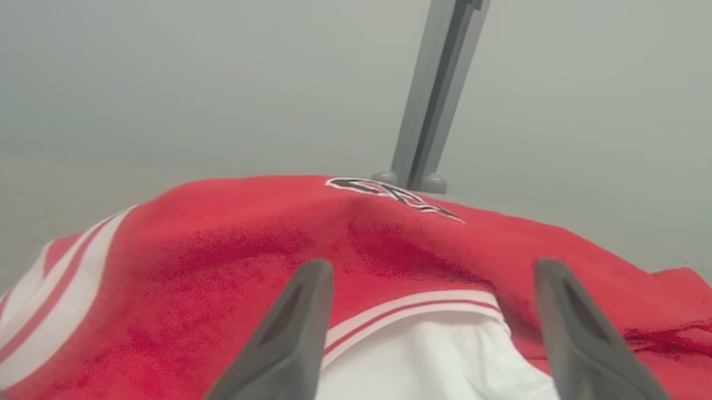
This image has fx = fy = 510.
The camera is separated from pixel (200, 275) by 19 cm.
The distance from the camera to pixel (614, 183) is 76 cm.
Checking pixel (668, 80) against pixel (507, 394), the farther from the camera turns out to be pixel (668, 80).
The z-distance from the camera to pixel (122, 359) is 19 cm.
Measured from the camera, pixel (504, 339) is 19 cm away.
